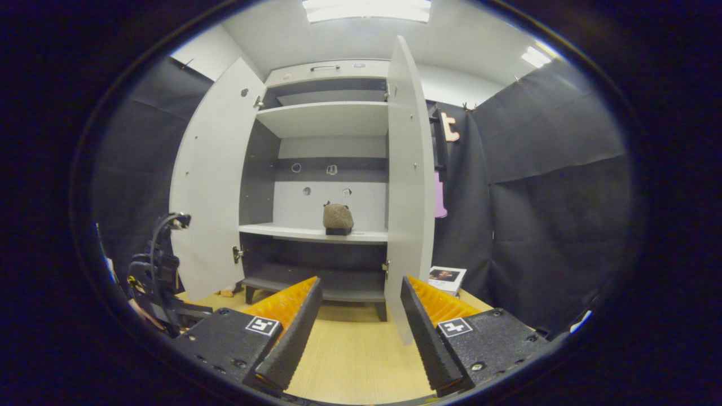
Work out how far the point at (227, 304) is from the camera's viewpoint.
The camera is 39.2 centimetres from the point at (227, 304).
Pick the nearer of the point at (341, 313) and the point at (403, 247).
The point at (403, 247), I think.
Is the point at (413, 293) in front of the point at (488, 268), as seen from the camera? Return a boolean.
True
How far away from the viewer does the point at (359, 335) sit?
About 40.1 centimetres from the camera.
Tell me the distance between the camera and the point at (243, 98).
That's 37.7 centimetres.
How long would a straight line from the point at (227, 304) to the point at (341, 313) be?
I'd say 40.6 centimetres.
